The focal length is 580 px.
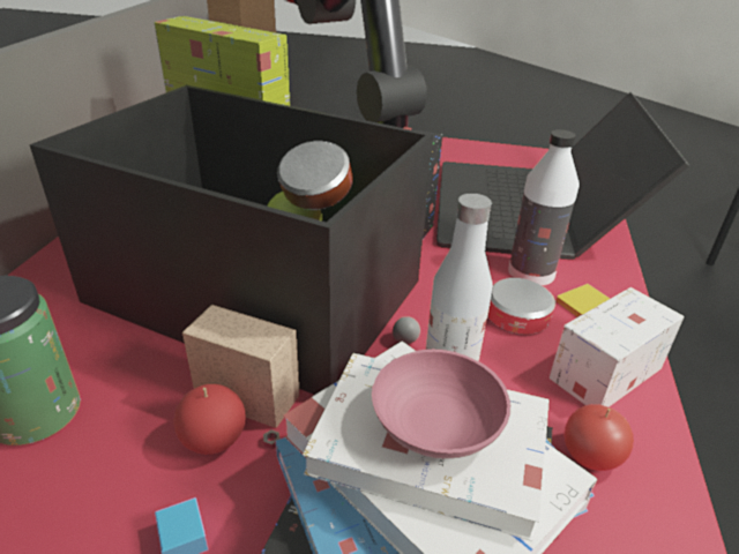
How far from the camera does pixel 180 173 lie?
2.836 feet

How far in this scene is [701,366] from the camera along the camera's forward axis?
1.68 metres

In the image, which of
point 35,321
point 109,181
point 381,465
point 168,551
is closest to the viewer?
point 381,465

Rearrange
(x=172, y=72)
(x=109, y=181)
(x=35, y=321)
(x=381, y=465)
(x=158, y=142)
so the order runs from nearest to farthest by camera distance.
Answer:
(x=381, y=465) → (x=35, y=321) → (x=109, y=181) → (x=158, y=142) → (x=172, y=72)

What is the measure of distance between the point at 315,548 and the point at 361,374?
5.75 inches

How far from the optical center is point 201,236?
59.2 cm

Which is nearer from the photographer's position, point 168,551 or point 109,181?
point 168,551

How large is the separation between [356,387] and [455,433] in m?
0.10

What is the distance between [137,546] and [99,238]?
34.8 centimetres

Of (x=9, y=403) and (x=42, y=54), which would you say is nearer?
(x=9, y=403)

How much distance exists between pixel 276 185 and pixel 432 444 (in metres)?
0.51

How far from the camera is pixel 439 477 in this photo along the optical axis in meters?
0.43

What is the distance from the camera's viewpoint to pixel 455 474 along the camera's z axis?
0.43m

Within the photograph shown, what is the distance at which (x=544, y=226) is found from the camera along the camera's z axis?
2.551 feet

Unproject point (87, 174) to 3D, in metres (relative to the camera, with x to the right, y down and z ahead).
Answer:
(-0.304, -0.110, 0.623)

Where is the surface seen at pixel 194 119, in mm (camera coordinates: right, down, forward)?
(-258, -232, 852)

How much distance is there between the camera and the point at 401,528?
425mm

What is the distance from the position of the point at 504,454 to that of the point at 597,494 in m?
0.16

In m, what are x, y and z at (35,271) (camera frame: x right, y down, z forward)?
(-0.474, -0.007, 0.821)

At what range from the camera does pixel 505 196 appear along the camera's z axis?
40.66 inches

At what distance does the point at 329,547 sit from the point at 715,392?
4.967ft

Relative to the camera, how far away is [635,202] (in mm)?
825
